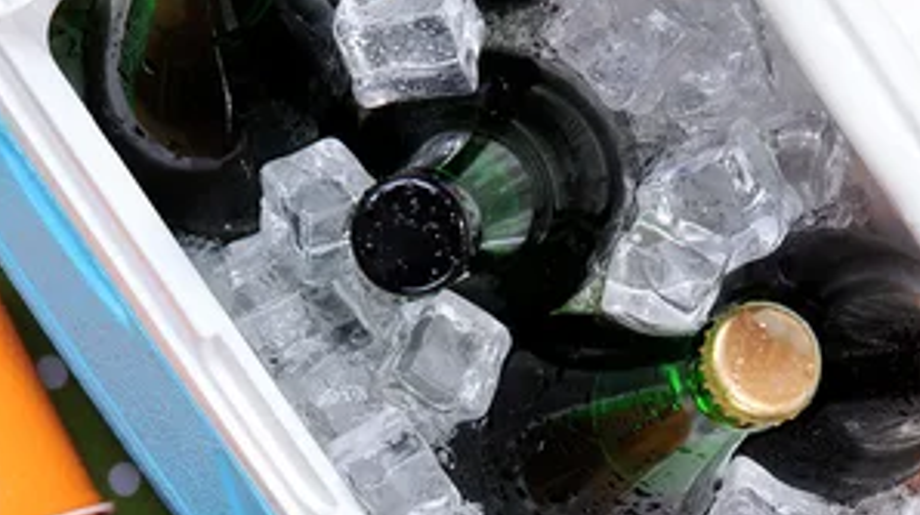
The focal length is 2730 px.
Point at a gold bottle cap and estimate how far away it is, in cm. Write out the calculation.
Position in the image: (761, 365)
Opposite edges: (739, 306), (782, 420)
Apparent size = √((782 − 739)² + (420 − 306)²) = 122 px
True size ≈ 2.7 cm
Depth = focal length × true size ÷ apparent size = 2730 × 2.7 ÷ 122 = 60.4 cm
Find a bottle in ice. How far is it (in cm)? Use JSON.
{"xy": [205, 23], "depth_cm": 66.6}
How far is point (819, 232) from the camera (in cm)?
72.7
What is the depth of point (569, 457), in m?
0.718
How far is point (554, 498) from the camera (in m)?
0.730
